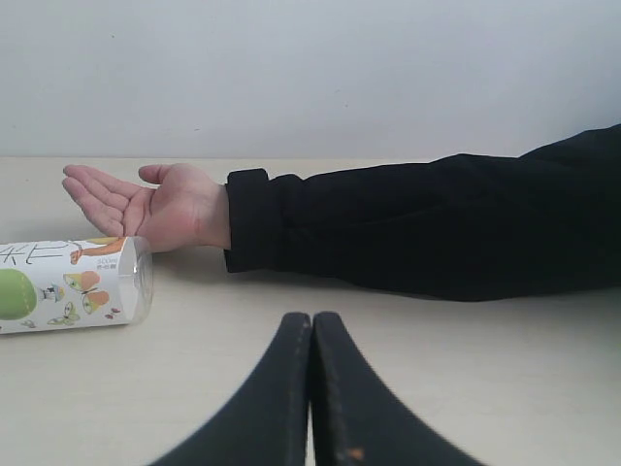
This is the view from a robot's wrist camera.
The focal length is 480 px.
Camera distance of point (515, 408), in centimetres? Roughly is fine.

Around 33 centimetres

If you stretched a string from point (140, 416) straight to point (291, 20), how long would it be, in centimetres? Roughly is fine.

Around 46 centimetres

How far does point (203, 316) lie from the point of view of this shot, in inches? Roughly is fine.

Around 16 inches

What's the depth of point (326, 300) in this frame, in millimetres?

Around 415 millimetres

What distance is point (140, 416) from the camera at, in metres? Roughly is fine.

Around 0.32 metres

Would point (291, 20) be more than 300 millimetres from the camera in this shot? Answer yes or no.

Yes

